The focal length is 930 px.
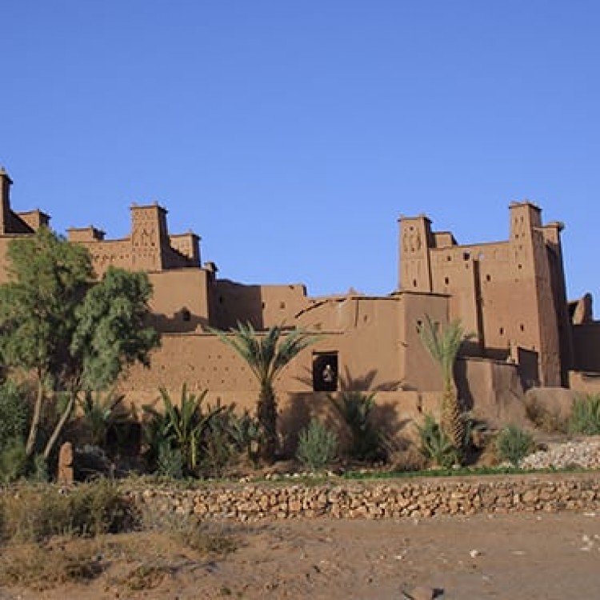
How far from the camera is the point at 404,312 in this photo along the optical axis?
3148 cm

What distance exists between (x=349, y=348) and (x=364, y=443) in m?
6.51

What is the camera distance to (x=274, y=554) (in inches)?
485

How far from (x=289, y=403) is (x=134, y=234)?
38.0 ft

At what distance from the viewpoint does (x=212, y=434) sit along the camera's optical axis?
22562 millimetres

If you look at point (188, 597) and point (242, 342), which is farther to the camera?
point (242, 342)

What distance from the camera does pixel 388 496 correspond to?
52.6 feet

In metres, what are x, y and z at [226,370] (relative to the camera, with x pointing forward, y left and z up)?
(28.83, 2.27, -2.19)

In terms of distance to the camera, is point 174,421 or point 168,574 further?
point 174,421

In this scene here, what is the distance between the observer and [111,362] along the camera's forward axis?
19.7m

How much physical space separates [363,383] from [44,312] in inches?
501

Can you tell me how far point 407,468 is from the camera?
2273cm

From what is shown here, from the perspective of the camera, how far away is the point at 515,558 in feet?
41.3

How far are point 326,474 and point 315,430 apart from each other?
3.06 meters

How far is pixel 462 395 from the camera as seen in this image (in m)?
31.0

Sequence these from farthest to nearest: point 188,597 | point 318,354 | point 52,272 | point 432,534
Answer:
point 318,354, point 52,272, point 432,534, point 188,597

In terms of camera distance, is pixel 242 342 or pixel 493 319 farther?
pixel 493 319

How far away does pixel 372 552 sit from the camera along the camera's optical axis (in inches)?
501

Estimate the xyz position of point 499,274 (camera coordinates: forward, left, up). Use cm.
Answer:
(3738, -801, 104)

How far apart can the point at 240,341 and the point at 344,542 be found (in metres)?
11.7

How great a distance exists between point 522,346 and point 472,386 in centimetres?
605

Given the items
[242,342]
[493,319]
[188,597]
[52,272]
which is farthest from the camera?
[493,319]

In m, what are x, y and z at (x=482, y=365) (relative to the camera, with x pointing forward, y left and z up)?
(32.00, -6.28, -2.24)
